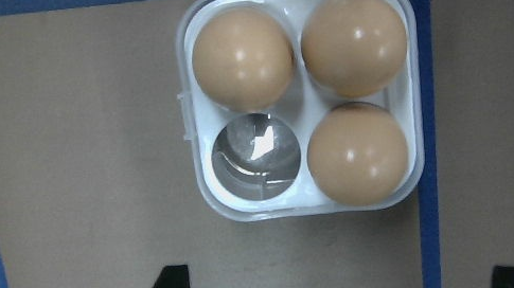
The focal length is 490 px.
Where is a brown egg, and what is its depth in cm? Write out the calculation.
Position in the image: (357, 150)
Edges: (307, 154), (407, 154)
Apparent size = 407 - 307 = 100 px
Physical size ≈ 4.1 cm
Distance from the camera = focal length × physical size / apparent size = 490 × 4.1 / 100 = 20.1 cm
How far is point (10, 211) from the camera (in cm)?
26.7
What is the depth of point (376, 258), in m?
0.265
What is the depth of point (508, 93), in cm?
24.6
